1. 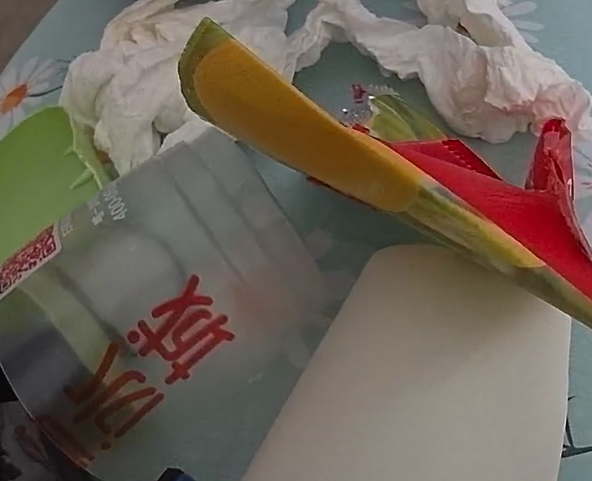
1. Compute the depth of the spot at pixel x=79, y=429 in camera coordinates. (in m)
Estimated at 0.098 m.
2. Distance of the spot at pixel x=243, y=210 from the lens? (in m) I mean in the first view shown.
I'd say 0.111 m.
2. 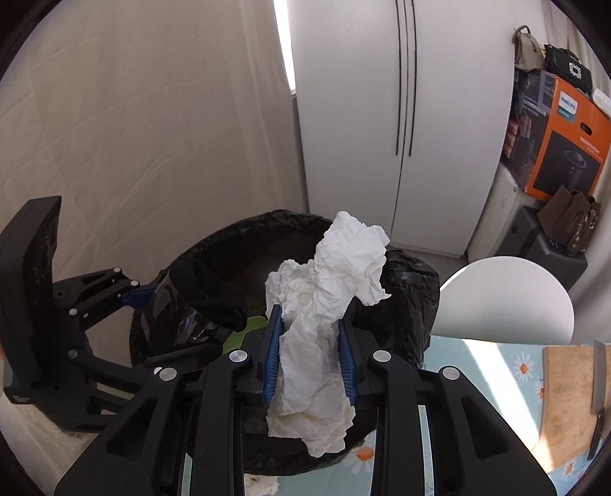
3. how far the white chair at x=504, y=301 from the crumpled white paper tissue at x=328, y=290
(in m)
About 0.422 m apart.
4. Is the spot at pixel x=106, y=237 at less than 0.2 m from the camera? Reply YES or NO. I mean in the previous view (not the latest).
YES
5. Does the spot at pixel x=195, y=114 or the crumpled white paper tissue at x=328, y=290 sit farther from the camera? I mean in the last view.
The spot at pixel x=195, y=114 is the more distant one.
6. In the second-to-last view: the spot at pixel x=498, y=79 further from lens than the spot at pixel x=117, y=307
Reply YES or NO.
YES
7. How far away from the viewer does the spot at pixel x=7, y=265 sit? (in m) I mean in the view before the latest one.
I'd estimate 0.115 m.
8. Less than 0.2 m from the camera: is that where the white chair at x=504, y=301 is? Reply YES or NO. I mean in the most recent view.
NO
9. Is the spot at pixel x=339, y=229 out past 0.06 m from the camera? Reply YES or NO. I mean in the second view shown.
YES
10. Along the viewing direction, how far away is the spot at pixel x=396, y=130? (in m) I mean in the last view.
Its depth is about 0.885 m.
